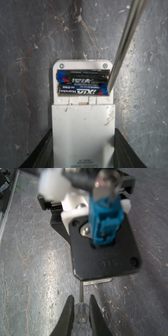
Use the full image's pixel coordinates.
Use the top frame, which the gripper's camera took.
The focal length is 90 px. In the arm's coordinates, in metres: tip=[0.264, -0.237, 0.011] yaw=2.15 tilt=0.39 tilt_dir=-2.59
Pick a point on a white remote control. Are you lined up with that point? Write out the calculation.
White remote control: at (83, 123)
Going straight down, the gripper lands at: (82, 135)
Offset right in the image ≈ 0.001 m
Offset up in the image ≈ 0.018 m
Image right, in the arm's axes = (cos(yaw), sin(yaw)) = (cos(2.15), sin(2.15)) = (-0.547, 0.837)
Image up, in the arm's axes = (-sin(yaw), cos(yaw)) = (-0.837, -0.547)
Move = offset right · image right + offset up · image up = 0.001 · (-0.547, 0.837) + 0.018 · (-0.837, -0.547) = (-0.016, -0.009) m
Target = tip + move = (0.264, -0.237) + (-0.016, -0.009) = (0.248, -0.246) m
Length of the move = √((-0.016)² + (-0.009)²) = 0.018 m
Lined up (within 0.02 m)? 0.018 < 0.02, so yes
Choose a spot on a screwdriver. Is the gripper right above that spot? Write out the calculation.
Screwdriver: at (124, 38)
Going straight down, the gripper lands at: (82, 135)
Offset right in the image ≈ 0.021 m
Offset up in the image ≈ 0.074 m
Image right, in the arm's axes = (cos(yaw), sin(yaw)) = (cos(2.15), sin(2.15)) = (-0.547, 0.837)
Image up, in the arm's axes = (-sin(yaw), cos(yaw)) = (-0.837, -0.547)
Move = offset right · image right + offset up · image up = 0.021 · (-0.547, 0.837) + 0.074 · (-0.837, -0.547) = (-0.073, -0.023) m
Target = tip + move = (0.264, -0.237) + (-0.073, -0.023) = (0.191, -0.260) m
Length of the move = √((-0.073)² + (-0.023)²) = 0.077 m
Lined up (within 0.02 m)? 0.077 ≥ 0.02, so no
